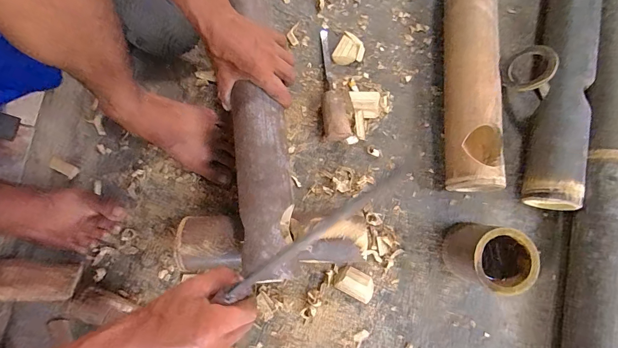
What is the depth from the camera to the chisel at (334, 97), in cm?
57.4
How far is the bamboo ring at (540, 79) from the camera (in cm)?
57.8
